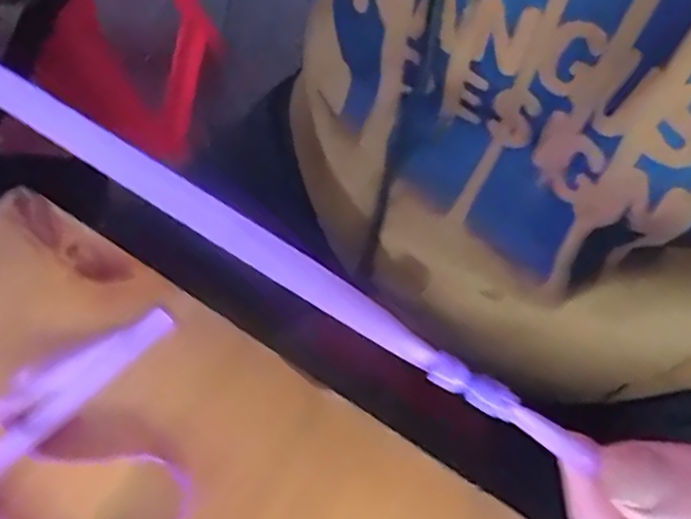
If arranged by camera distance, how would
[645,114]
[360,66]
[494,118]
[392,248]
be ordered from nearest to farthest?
[645,114], [494,118], [360,66], [392,248]

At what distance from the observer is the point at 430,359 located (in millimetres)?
158

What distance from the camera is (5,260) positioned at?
0.938ft

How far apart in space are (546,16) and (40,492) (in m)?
0.269

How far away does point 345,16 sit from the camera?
0.855 ft

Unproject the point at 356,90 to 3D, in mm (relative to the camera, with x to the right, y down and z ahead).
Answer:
(5, -82, 298)

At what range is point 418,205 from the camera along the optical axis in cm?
29.6

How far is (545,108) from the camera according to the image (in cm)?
23.2

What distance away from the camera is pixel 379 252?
1.138ft

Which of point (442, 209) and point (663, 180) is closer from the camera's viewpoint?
point (663, 180)

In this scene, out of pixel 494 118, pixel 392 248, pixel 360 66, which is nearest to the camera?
pixel 494 118

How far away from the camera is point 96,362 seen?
266 mm

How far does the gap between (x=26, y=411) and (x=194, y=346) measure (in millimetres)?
71

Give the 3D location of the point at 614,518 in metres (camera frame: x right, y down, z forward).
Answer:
(0.063, 0.061, 0.146)

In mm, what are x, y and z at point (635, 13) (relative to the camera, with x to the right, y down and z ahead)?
(95, -80, 198)

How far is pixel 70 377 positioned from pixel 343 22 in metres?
0.190

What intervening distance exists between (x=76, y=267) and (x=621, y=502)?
9.44 inches

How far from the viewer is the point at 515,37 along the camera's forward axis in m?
0.221

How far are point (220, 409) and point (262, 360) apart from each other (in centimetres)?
2.6

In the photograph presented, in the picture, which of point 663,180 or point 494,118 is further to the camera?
point 494,118

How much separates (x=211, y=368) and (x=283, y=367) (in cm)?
3.0

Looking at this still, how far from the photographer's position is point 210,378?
0.266m

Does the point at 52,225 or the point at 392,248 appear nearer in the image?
the point at 52,225
